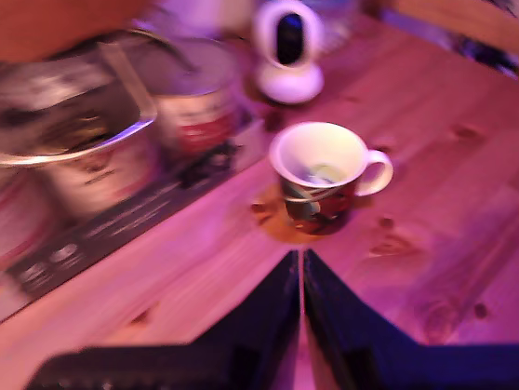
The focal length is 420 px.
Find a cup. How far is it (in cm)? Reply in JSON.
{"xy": [324, 166], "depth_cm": 42.2}
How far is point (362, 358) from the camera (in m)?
0.061
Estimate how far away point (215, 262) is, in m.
0.383
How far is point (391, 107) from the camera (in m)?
0.539
